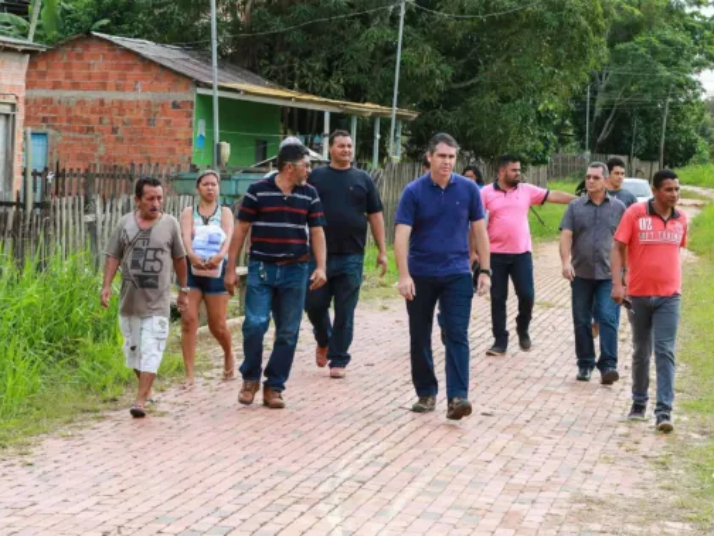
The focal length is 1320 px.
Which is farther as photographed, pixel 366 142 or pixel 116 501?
pixel 366 142

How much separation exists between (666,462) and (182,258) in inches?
142

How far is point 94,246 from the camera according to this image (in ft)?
47.3

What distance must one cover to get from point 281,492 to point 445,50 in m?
28.2

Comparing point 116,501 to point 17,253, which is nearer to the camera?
point 116,501

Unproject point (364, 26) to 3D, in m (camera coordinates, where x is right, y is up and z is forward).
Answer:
(0.19, 6.01, 32.72)

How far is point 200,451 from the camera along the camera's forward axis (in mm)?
8019

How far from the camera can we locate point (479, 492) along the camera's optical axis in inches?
283

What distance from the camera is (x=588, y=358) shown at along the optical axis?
1135 cm

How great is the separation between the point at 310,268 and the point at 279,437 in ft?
8.76

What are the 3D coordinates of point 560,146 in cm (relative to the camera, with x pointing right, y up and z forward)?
(1136, 677, 7338)

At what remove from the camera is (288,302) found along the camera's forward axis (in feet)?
31.0

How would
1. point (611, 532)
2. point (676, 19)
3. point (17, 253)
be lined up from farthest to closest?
point (676, 19), point (17, 253), point (611, 532)

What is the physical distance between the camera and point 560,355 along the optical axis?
13.0 m

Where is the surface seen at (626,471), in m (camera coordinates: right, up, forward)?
(1.62, -1.22, 7.89)

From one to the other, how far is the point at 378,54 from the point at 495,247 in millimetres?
20851

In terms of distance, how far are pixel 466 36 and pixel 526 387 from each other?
24.5 meters

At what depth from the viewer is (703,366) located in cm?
1247

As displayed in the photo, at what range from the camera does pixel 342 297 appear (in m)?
10.8

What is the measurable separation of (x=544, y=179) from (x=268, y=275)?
41177mm

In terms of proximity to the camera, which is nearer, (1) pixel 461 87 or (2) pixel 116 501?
(2) pixel 116 501

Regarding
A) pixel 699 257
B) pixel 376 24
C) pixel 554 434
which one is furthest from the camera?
pixel 376 24

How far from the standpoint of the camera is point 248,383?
9517 millimetres
